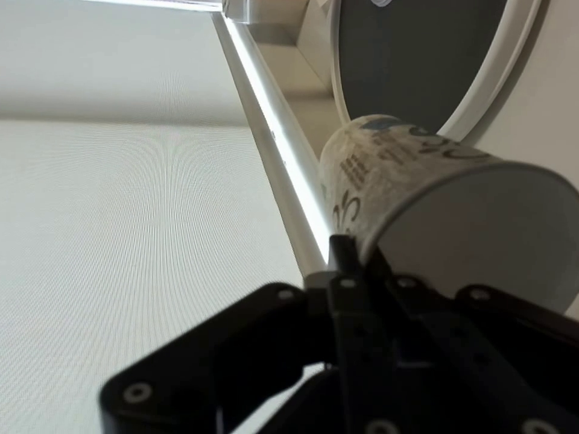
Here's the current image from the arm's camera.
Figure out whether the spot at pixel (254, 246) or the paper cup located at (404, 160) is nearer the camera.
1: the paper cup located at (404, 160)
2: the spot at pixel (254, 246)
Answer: 1: the paper cup located at (404, 160)
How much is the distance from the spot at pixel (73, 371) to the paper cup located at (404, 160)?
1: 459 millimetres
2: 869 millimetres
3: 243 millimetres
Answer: 1: 459 millimetres
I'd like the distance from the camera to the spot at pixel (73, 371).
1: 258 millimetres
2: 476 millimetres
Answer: 2: 476 millimetres
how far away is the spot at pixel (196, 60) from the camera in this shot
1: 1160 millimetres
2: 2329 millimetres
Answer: 1: 1160 millimetres
